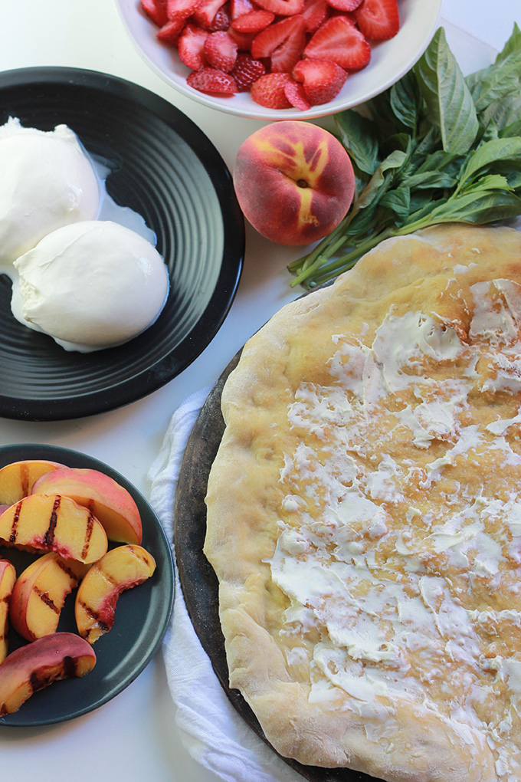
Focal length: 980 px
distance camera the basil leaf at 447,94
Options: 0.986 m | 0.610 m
0.610 m
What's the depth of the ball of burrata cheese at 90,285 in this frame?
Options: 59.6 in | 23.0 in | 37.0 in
23.0 in
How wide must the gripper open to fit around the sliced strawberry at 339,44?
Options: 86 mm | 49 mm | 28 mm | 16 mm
28 mm
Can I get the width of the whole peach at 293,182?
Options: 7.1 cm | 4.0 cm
7.1 cm
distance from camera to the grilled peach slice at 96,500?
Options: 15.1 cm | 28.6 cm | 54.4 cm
54.4 cm
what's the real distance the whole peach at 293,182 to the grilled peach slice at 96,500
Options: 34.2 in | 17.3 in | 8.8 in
8.8 in
